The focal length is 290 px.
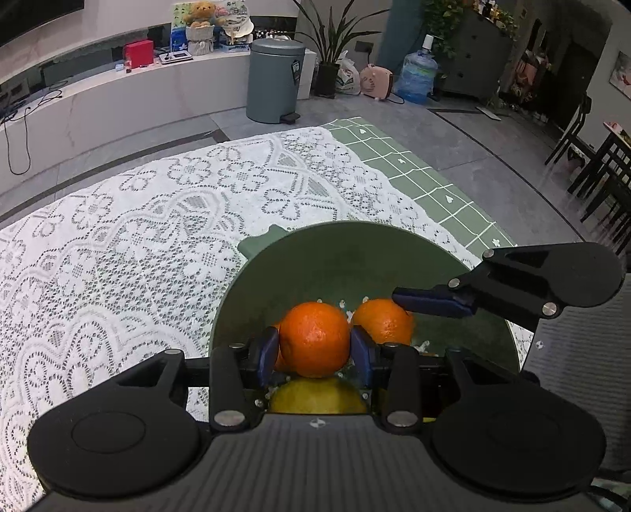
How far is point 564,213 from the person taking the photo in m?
1.463

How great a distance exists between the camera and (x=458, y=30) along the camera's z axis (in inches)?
63.72

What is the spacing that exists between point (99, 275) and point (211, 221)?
0.435 feet

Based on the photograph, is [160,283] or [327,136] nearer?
[160,283]

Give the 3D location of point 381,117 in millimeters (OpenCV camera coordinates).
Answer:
(386, -877, 1592)

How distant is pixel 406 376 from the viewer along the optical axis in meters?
0.081

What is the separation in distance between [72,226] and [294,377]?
0.312 meters

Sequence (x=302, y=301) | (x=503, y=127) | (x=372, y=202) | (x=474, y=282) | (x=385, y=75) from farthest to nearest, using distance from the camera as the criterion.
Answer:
1. (x=503, y=127)
2. (x=385, y=75)
3. (x=372, y=202)
4. (x=302, y=301)
5. (x=474, y=282)

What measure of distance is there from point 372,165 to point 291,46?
1.012 meters

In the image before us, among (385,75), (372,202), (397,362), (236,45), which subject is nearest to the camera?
(397,362)

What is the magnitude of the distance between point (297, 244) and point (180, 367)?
0.410ft

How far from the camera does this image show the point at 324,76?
5.005 ft

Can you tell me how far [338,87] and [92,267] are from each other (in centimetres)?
186.3

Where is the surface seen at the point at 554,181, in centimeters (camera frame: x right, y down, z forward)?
(197.1, -68.1, 178.9)

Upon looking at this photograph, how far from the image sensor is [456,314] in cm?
15.2

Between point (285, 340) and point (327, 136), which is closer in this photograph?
point (285, 340)

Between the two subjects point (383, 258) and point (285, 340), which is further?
point (383, 258)

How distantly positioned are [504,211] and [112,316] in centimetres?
153.9

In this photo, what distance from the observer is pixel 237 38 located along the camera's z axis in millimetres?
1150

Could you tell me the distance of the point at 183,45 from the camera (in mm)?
1068

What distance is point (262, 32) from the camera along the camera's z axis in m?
1.246

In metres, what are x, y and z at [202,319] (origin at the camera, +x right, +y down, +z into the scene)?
(-0.095, 0.047, 0.230)

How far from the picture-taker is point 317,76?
1.524 metres
